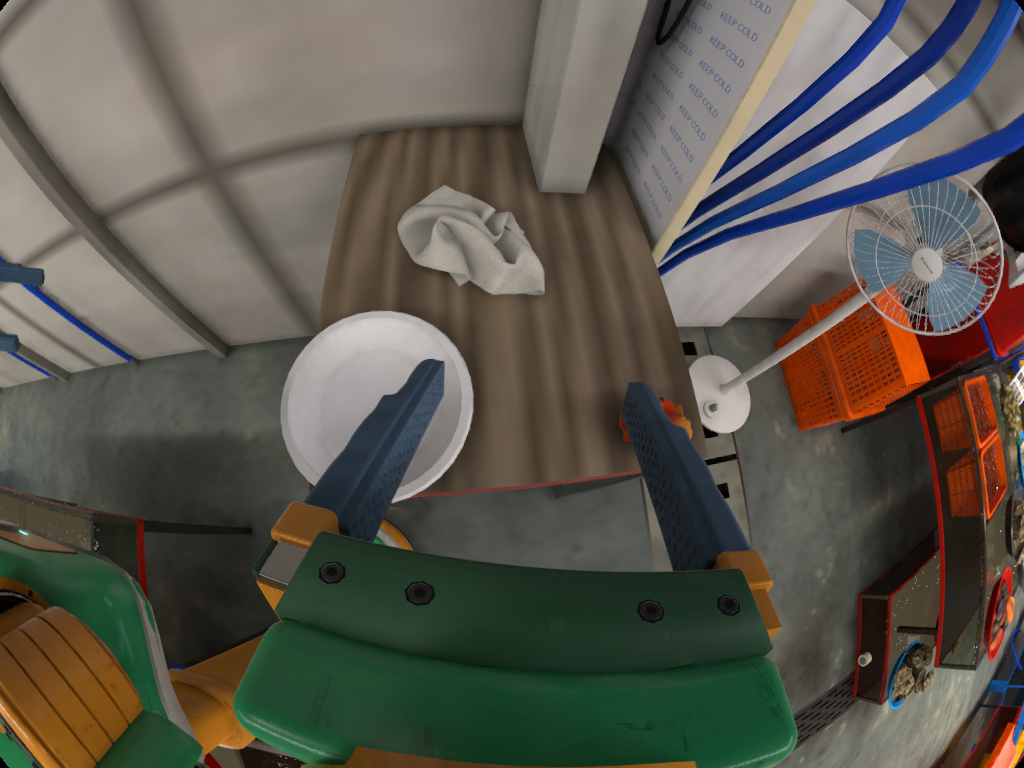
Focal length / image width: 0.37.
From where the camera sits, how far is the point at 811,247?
101.4 centimetres

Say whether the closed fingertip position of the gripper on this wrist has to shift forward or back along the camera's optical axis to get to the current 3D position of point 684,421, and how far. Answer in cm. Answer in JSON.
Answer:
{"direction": "forward", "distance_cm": 22.3}

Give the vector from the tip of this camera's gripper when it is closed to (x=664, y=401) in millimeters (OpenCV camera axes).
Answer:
(155, 17, 223)

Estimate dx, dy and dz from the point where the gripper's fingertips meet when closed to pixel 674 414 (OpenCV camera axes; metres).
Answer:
(0.166, 0.031, 0.221)

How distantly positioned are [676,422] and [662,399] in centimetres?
4.1

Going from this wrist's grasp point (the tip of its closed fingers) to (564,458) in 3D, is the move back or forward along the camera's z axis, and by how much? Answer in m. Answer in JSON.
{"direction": "forward", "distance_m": 0.249}

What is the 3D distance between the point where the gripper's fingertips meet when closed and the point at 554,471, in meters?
0.26

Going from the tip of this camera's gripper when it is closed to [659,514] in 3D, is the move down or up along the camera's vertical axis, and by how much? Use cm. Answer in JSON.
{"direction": "down", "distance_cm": 3.9}

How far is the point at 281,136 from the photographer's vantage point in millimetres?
539

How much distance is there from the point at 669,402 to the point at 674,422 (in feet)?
0.09

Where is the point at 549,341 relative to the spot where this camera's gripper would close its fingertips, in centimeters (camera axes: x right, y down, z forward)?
(3.6, -5.4, 29.8)

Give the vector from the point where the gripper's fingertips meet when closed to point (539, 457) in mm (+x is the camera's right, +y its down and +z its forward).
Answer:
(20, 79, 247)

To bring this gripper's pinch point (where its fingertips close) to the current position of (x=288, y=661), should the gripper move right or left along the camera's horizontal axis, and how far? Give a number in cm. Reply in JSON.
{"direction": "left", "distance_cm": 4.1}

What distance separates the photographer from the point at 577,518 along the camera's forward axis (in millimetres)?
1166

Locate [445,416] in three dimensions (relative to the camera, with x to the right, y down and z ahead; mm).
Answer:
(-72, 35, 409)

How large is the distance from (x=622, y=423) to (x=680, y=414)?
67mm

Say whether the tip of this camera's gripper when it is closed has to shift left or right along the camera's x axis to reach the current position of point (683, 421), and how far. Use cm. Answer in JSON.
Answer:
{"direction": "right", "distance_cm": 17.8}

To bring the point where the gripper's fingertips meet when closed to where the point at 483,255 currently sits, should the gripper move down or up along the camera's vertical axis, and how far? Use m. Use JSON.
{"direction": "up", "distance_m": 0.161}

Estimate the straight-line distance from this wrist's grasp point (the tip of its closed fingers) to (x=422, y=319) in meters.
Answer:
0.33

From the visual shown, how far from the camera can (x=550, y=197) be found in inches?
21.92
